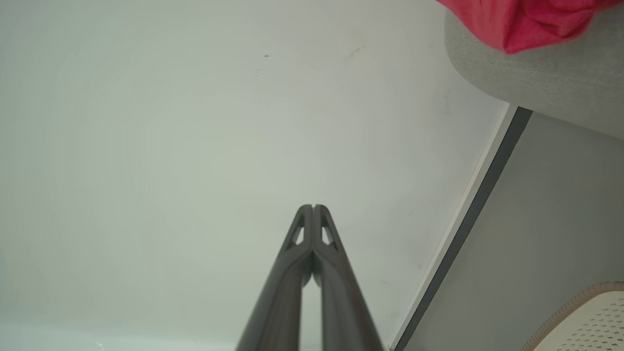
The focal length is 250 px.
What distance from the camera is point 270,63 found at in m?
0.50

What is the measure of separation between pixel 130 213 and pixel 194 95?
0.37 m

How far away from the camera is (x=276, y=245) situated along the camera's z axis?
68.8 centimetres

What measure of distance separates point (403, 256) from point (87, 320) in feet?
3.67

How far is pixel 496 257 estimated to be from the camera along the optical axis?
59.2 centimetres

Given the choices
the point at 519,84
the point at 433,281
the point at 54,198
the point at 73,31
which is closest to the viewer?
the point at 519,84

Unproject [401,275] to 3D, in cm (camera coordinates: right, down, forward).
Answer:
(27.7, 31.2, 74.4)

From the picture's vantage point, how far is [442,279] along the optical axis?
745mm

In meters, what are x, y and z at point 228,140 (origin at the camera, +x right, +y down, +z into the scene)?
(-0.187, -0.077, 0.564)

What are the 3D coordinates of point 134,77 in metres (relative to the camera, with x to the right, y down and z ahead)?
(-0.353, -0.194, 0.505)

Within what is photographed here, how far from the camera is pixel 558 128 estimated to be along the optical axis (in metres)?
0.48

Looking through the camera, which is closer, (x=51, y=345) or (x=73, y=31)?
(x=73, y=31)

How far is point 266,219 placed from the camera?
0.65 m

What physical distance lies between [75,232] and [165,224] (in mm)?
267

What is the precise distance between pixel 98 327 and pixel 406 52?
1.29m

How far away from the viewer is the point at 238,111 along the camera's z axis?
538mm

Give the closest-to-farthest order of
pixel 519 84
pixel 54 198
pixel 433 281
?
pixel 519 84 → pixel 54 198 → pixel 433 281

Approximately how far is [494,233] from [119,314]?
1200mm

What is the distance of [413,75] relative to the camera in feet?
1.68

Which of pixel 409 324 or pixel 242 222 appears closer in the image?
pixel 242 222

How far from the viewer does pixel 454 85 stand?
52.1 cm

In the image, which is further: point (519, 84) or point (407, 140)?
point (407, 140)

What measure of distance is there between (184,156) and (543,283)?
81.5 cm
